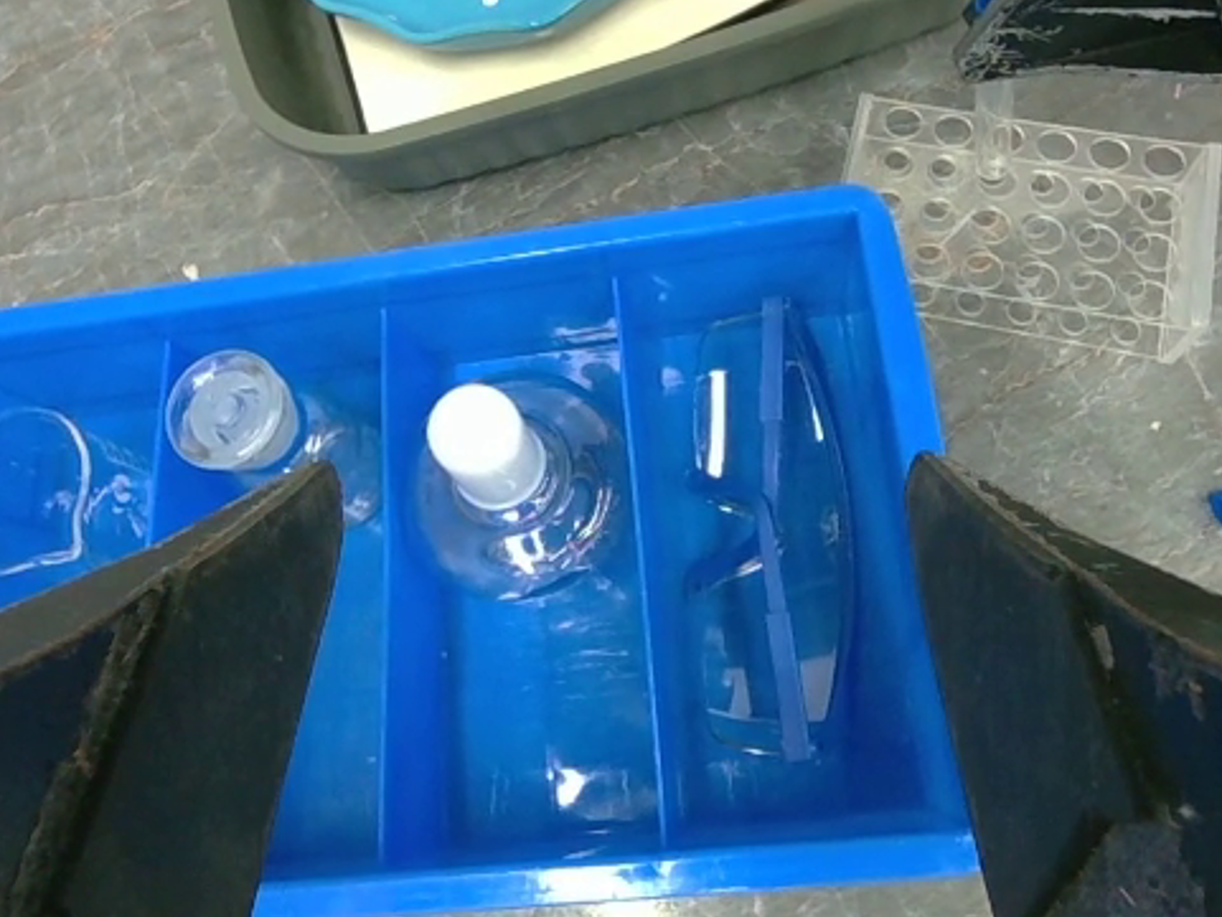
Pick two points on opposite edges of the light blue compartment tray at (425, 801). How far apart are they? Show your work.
Physical size ≈ 19.4 cm
Edge pixels: (360, 261), (414, 914)
Apparent size = √((414 − 360)² + (914 − 261)²) = 655 px
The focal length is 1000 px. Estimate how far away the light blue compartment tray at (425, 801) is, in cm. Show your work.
Distance from the camera = focal length × physical size ÷ apparent size = 1000 × 19.4 ÷ 655 = 29.6 cm
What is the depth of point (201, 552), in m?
0.106
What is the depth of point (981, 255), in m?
0.382
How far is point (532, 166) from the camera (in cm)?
43.7
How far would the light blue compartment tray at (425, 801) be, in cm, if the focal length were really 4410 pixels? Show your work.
Distance from the camera = focal length × physical size ÷ apparent size = 4410 × 19.4 ÷ 655 = 130.6 cm
